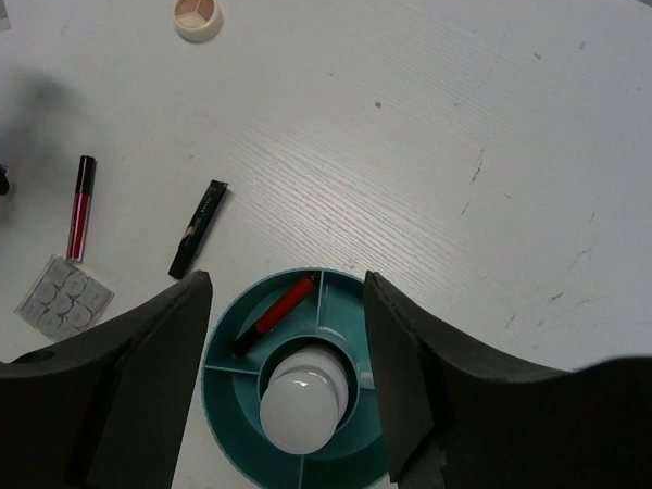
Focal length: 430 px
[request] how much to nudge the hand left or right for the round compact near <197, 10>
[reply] 10.5 cm left
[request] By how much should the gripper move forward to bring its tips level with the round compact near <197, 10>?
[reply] approx. 36.3 cm
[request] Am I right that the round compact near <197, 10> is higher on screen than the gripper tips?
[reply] yes
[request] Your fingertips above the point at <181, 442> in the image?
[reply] yes
